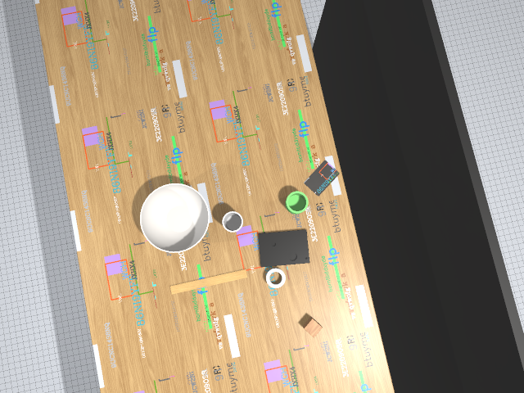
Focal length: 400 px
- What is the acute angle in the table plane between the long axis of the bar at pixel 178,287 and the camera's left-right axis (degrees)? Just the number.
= 12
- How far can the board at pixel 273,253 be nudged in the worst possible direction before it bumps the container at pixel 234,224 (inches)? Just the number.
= 1.8
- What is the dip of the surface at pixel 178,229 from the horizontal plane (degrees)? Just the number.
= 3
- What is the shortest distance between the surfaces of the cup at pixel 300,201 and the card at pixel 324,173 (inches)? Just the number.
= 1.1
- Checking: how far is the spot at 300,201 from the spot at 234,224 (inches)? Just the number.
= 7.2
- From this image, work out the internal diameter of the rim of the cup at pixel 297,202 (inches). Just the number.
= 1.8
